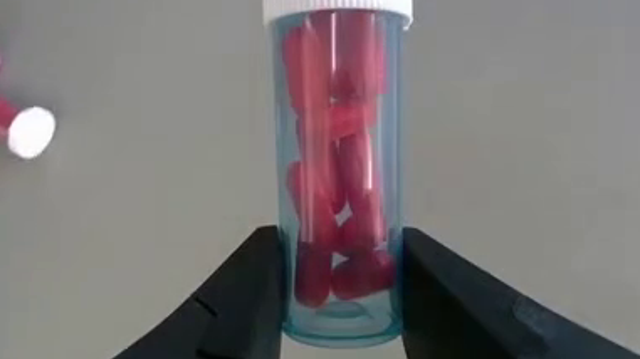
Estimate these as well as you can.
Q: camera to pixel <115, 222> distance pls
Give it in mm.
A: 282 mm
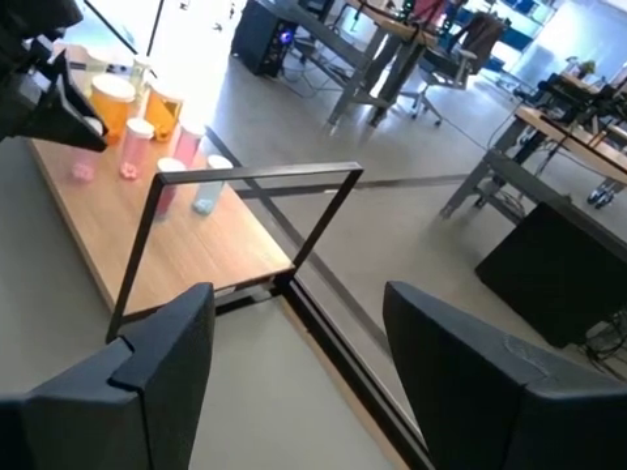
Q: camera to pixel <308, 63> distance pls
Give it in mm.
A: 3740 mm
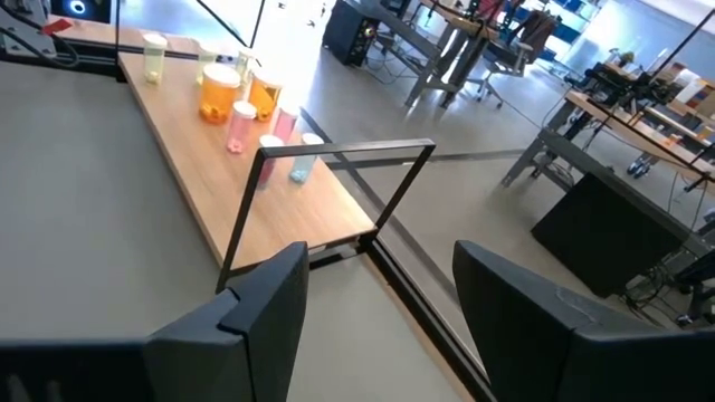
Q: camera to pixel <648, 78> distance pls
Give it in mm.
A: 2209 mm
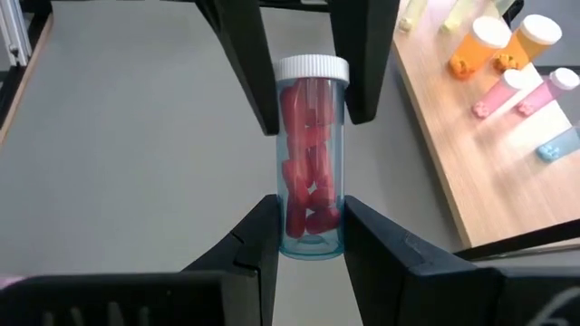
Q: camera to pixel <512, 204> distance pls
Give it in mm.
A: 318 mm
